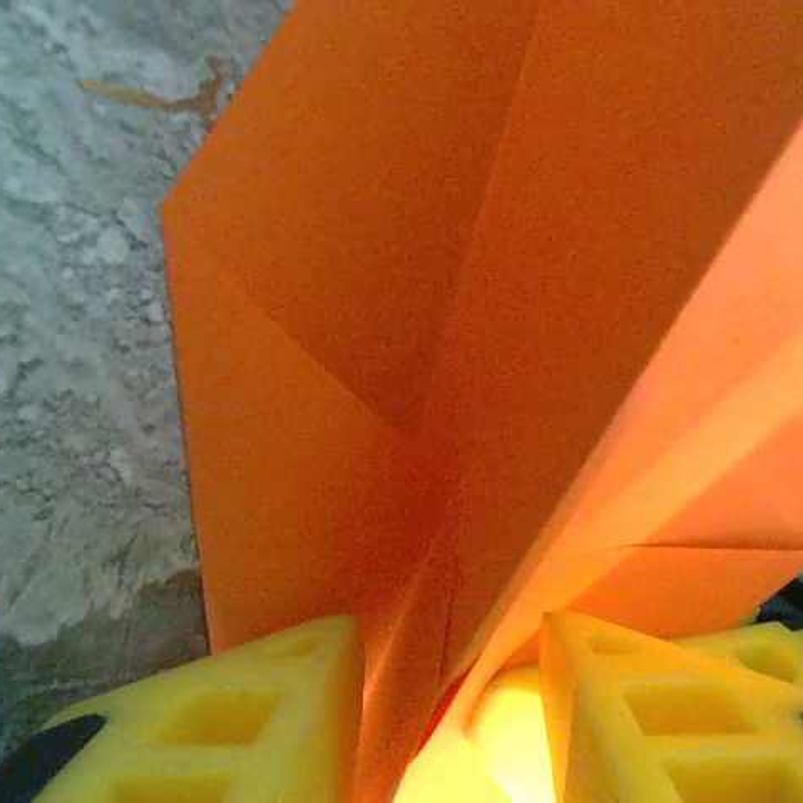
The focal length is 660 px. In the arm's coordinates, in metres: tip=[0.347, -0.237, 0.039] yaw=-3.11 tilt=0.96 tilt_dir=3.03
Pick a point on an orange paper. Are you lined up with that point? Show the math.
Orange paper: at (444, 385)
Spot straight below the gripper: (401, 620)
Error right in the picture ≈ 0.011 m
Error up in the picture ≈ 0.036 m
Picture right, in the arm's axes = (cos(yaw), sin(yaw)) = (cos(-3.11), sin(-3.11)) = (-1.000, -0.032)
Picture up, in the arm's axes = (-sin(yaw), cos(yaw)) = (0.032, -1.000)
Move = error right * picture right + error up * picture up = 0.011 * (-1.000, -0.032) + 0.036 * (0.032, -1.000) = (-0.010, -0.036) m
Target = tip + move = (0.347, -0.237) + (-0.010, -0.036) = (0.337, -0.273) m
Distance to move = sqrt((-0.010)^2 + (-0.036)^2) = 0.037 m
Lined up (within 0.02 m)? 0.037 >= 0.02, so no
